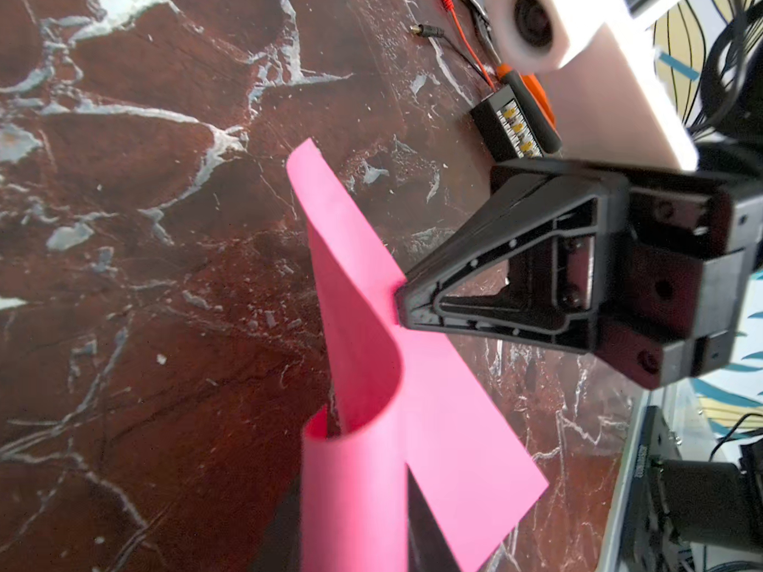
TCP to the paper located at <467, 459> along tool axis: 3.5 cm
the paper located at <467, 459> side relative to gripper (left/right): right
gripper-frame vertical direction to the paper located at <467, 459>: down
